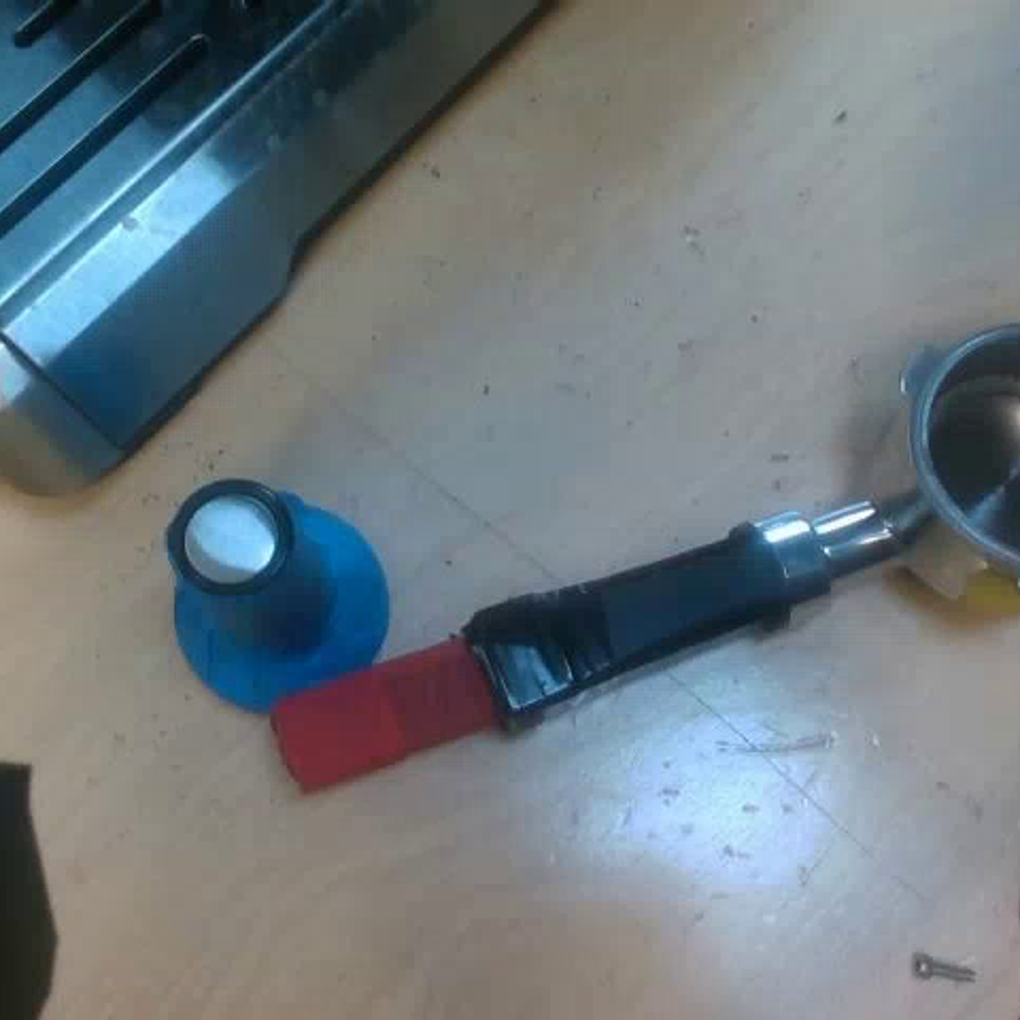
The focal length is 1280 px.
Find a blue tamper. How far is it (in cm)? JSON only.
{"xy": [273, 585], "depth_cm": 24.8}
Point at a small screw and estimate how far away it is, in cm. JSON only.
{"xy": [942, 967], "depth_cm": 29.0}
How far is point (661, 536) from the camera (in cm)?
31.6
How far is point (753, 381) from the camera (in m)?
0.326
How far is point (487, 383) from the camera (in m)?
0.327
